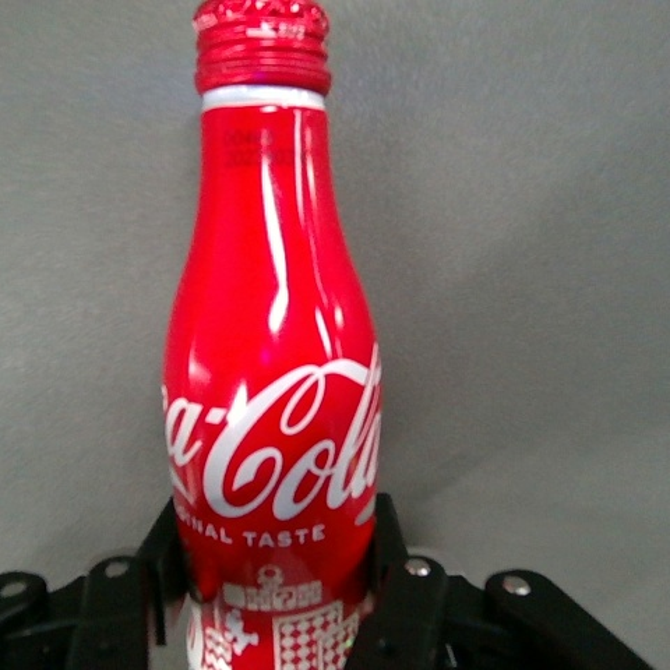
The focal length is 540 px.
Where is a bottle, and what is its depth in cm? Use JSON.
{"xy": [271, 390], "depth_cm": 10.0}
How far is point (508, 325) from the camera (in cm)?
16.6
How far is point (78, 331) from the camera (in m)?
0.156
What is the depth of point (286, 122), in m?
0.101
